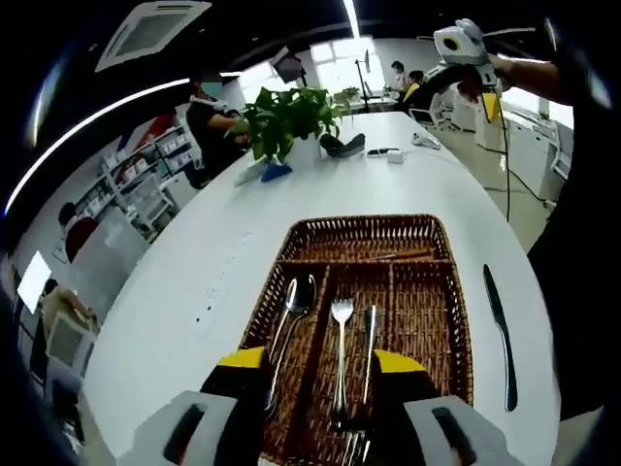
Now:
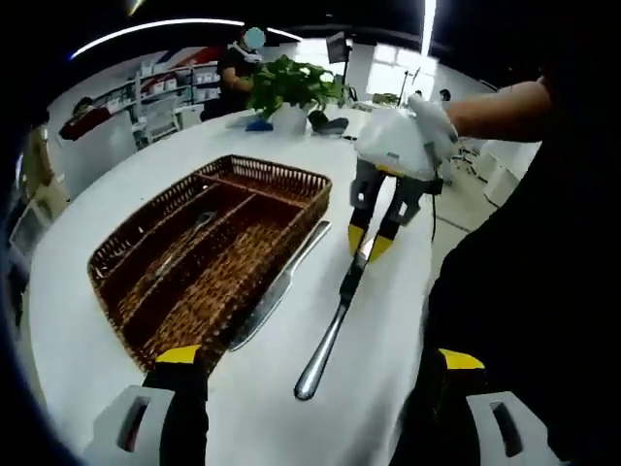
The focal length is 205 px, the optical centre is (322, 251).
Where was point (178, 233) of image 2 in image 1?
[320, 345]
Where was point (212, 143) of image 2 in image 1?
[237, 207]
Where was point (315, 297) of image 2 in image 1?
[489, 331]
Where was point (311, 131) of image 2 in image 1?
[331, 158]
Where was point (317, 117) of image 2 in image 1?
[328, 141]
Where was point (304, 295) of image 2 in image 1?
[482, 335]
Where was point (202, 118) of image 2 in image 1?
[195, 185]
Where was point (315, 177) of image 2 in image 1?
[418, 217]
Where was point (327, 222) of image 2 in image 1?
hidden
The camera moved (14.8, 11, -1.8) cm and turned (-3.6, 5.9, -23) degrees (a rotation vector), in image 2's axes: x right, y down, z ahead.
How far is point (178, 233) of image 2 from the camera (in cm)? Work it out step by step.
Match in image 1: (320, 345)
Lens distortion: too large to triangulate
Depth by eye ~ 24.8 cm
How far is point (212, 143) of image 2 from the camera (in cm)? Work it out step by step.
Match in image 1: (237, 207)
Lens distortion: too large to triangulate
Depth by eye ~ 57.1 cm
